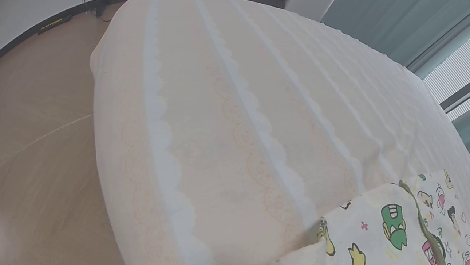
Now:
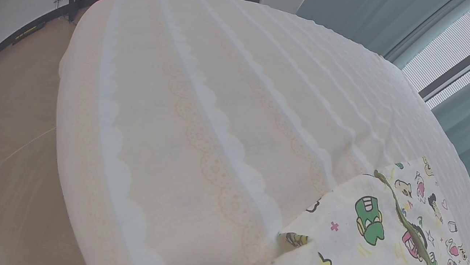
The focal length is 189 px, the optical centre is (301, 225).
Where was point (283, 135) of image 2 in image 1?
[319, 142]
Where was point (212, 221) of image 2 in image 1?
[257, 217]
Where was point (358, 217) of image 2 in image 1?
[384, 222]
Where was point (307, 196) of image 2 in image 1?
[341, 200]
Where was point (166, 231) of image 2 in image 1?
[214, 223]
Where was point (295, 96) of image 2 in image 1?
[328, 105]
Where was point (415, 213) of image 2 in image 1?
[435, 224]
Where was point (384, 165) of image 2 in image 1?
[408, 175]
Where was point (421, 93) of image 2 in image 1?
[442, 105]
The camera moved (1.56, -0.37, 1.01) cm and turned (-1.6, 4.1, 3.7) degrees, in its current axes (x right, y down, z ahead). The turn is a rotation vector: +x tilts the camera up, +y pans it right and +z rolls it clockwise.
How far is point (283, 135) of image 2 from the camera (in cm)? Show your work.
Match in image 1: (319, 142)
Lens distortion: too large to triangulate
Depth ≈ 15.6 cm
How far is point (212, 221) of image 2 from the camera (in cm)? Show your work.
Match in image 1: (257, 217)
Lens distortion: too large to triangulate
Depth ≈ 10.4 cm
